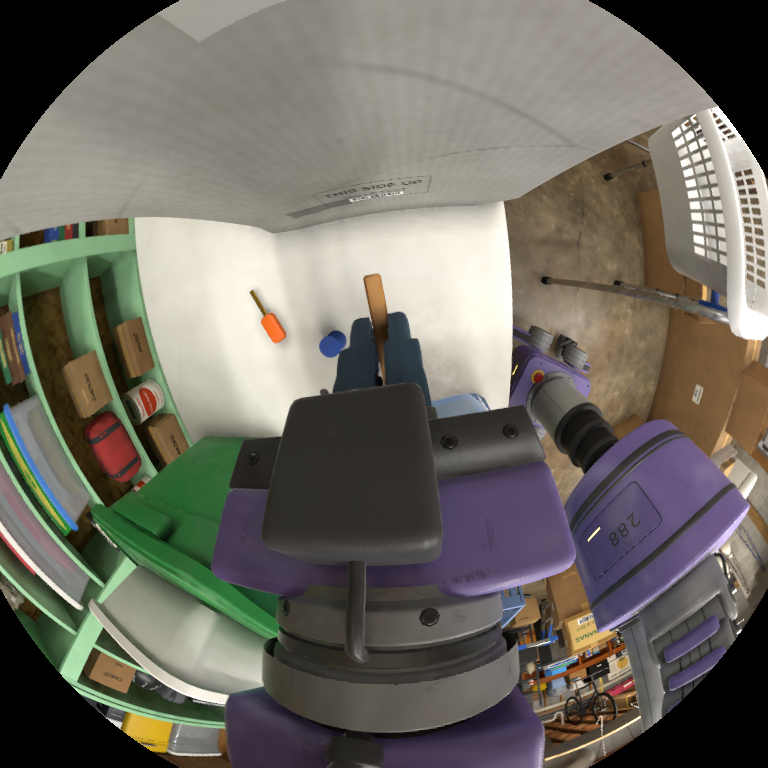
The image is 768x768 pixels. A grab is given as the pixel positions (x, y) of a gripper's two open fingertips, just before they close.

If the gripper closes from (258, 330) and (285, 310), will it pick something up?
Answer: Yes

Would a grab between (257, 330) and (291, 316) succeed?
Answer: Yes

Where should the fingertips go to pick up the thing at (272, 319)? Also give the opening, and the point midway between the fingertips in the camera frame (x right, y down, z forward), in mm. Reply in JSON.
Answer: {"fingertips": [[258, 321], [277, 306]], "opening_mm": 46, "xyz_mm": [-189, -114, 389]}

